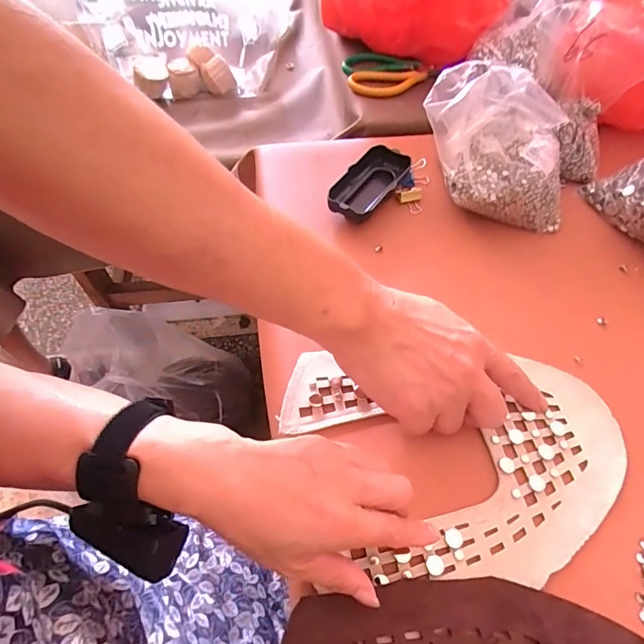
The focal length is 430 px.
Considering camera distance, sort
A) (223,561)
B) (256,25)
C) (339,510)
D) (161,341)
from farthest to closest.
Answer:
1. (161,341)
2. (256,25)
3. (223,561)
4. (339,510)

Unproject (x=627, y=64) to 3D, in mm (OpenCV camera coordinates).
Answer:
(313, -263, 441)

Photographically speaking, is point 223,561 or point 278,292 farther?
point 223,561

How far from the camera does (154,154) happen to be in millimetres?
190

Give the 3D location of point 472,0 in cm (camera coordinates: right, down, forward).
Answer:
(18.9, -40.4, 54.2)

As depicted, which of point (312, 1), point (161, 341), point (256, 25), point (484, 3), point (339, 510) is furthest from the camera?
point (161, 341)

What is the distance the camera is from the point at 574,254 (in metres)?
0.44

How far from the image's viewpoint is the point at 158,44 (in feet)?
2.37

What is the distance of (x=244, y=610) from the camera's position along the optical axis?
15.59 inches

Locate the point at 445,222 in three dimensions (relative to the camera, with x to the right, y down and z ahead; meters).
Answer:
(0.135, -0.109, 0.471)

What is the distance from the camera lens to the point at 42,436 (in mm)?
237

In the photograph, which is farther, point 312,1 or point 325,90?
point 312,1

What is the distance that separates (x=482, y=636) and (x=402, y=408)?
0.14 m

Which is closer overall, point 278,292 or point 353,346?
point 278,292

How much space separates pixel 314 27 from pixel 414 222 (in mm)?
632

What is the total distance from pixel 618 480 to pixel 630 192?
0.29m

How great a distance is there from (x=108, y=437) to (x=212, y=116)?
646 millimetres

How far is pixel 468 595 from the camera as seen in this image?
0.27 m

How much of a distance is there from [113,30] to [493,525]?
824 mm

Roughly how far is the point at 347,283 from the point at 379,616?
8.00 inches

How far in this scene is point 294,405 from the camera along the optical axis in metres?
0.34

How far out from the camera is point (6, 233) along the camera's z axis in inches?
26.01

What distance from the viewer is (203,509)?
0.766 feet
